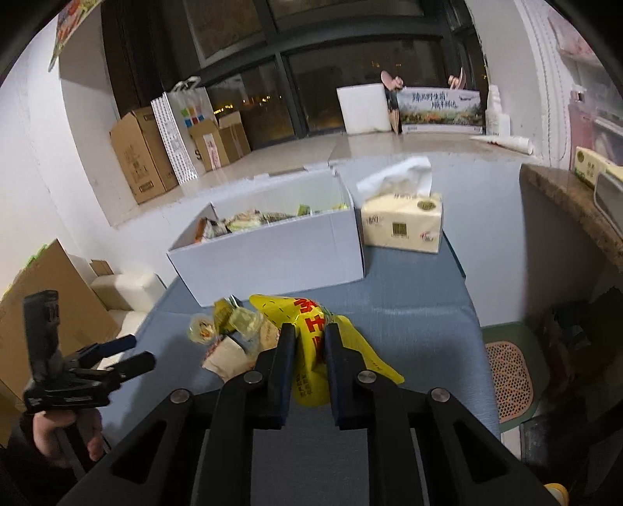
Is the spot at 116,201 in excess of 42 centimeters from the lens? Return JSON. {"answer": true}
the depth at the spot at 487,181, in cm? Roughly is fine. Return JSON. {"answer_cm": 40}
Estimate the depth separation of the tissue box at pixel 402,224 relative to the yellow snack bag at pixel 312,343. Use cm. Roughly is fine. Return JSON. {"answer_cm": 24}
